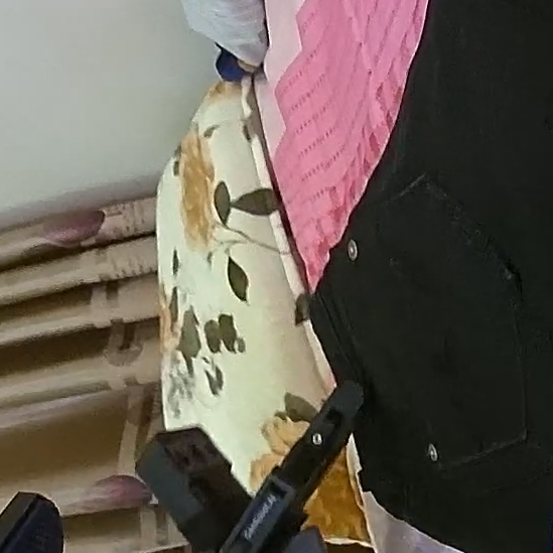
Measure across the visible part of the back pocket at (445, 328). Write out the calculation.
Real span ≈ 11.7 cm
Endpoints: (388, 198), (499, 451)
Span in pixels = √((499 − 388)² + (451 − 198)²) = 276 px
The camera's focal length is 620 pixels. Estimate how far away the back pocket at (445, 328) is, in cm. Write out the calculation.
Depth = focal length × real span ÷ span in pixels = 620 × 11.7 ÷ 276 = 26.3 cm
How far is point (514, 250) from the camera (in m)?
0.19
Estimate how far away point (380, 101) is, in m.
0.33
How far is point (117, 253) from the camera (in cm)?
118.0
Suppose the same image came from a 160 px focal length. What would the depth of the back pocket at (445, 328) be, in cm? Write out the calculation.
Depth = focal length × real span ÷ span in pixels = 160 × 11.7 ÷ 276 = 6.8 cm
